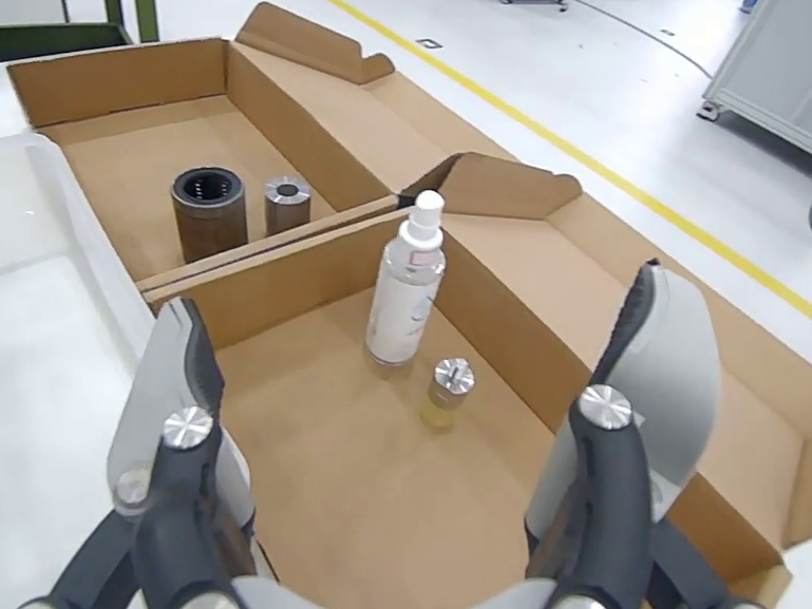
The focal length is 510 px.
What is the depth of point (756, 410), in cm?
41.9
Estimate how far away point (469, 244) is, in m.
0.396
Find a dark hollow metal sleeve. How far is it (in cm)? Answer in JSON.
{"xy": [207, 196], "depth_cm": 39.5}
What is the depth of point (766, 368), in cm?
45.1
